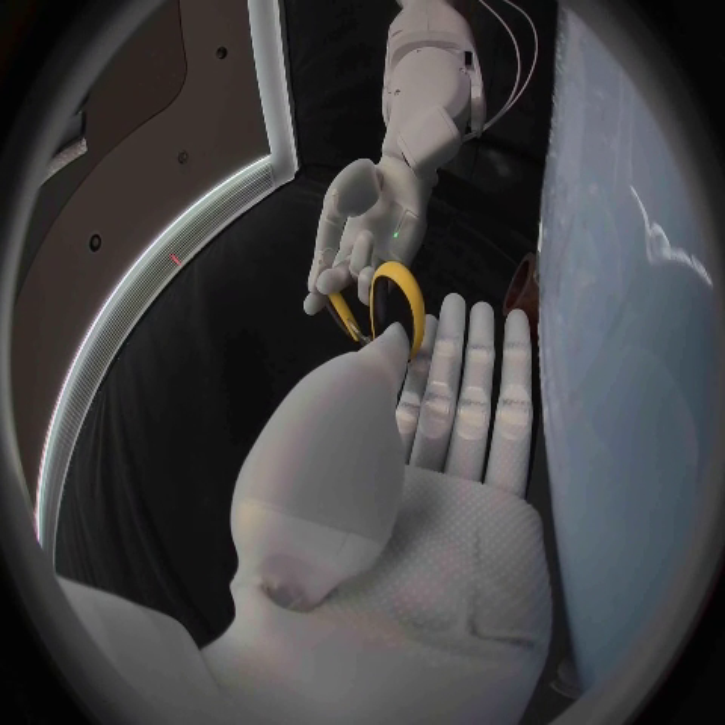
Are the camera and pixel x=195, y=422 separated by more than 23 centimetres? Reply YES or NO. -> YES.
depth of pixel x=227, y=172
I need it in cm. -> 84.0 centimetres.
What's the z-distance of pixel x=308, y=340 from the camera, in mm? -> 674 millimetres.
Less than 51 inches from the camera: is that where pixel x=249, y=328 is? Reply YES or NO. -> YES.
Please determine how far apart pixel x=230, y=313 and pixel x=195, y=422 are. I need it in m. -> 0.374 metres.
